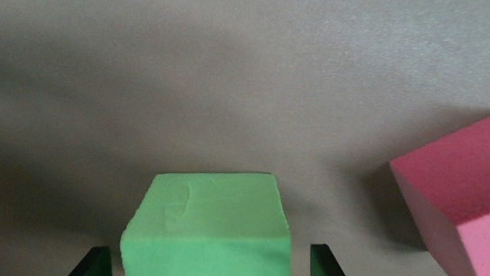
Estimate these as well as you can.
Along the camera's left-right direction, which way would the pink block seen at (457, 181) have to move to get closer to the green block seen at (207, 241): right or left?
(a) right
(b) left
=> (b) left
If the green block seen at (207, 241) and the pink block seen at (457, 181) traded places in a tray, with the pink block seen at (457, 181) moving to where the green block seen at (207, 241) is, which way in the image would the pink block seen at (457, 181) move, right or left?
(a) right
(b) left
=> (b) left
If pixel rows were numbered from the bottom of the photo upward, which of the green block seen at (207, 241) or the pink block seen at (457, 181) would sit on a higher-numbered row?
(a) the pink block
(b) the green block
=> (a) the pink block
